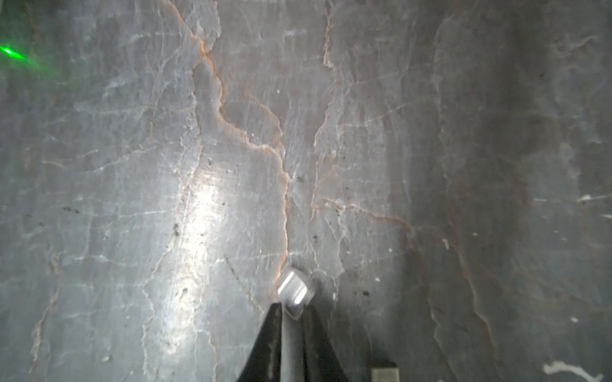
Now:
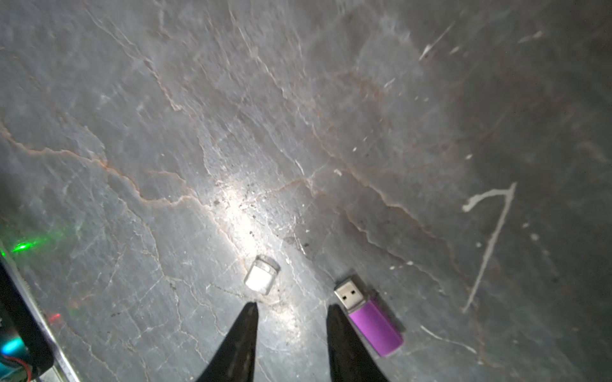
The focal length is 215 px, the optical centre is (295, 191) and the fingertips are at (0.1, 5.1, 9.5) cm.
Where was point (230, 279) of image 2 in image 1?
[253, 270]
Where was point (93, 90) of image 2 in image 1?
out of view
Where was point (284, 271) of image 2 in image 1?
[322, 305]
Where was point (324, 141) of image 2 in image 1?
[451, 205]
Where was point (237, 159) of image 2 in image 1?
[354, 155]
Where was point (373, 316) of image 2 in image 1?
out of view
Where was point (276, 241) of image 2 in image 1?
[337, 266]
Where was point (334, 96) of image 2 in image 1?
[485, 172]
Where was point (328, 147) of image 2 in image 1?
[451, 213]
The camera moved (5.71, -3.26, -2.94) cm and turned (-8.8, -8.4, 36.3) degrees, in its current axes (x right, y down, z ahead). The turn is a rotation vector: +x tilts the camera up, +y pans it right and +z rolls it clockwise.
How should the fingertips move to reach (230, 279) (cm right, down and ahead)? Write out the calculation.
Match in image 1: (253, 270)
Lens distortion: small
Corrected for the turn = (253, 270) rotated by (8.8, 8.4, -36.3) degrees = (326, 236)
Parallax in x = 326 - 230 = 96 px
Pixels from centre = 326 - 295 = 31 px
Depth = (focal length * move right - pixels from centre * move ahead) / parallax = (215 * 5.71 - 31 * (-2.94)) / 96 = (1227.65 - (-91.14)) / 96 = 1318.79 / 96 = 13.7 cm
Right of the camera: about -4.1 cm
Down from the camera: about 5.3 cm
From the fingertips = (right, down, depth) - fingertips = (-4.1, 5.3, 13.7) - (0.1, 5.1, 9.5) = (-4.2, 0.2, 4.2) cm
Is that point where the fingertips would close? no
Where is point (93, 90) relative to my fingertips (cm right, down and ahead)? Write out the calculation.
Match in image 1: out of view, so can't triangulate
Depth: about 13.5 cm
Right of the camera: about -12.7 cm
Down from the camera: about -5.9 cm
From the fingertips = (right, down, depth) - fingertips = (-12.7, -5.9, 13.5) - (0.1, 5.1, 9.5) = (-12.8, -11.0, 4.0) cm
Is that point where the fingertips would close? no
